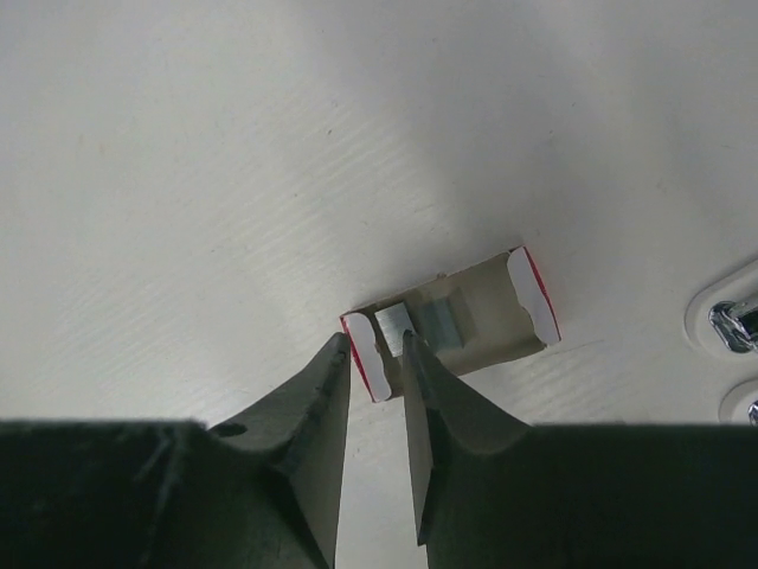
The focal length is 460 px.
Prompt: Please check if the fingers are aligned to the staples within 4cm. Write 1 for yes and 0 for no.
Response: 1

Prompt: Estimate how much forward motion is left before the fingertips come level with the staples. In centimetres, please.
Response: 2.5

Prompt: What's the horizontal offset of the open cardboard tray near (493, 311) from the tool tip in this view? In centimetres, please.
Response: right 4.4

Prompt: With 5.6cm more along my pointing direction, would I still be short of the open cardboard tray? Write 1 for yes and 0 for no.
Response: 0

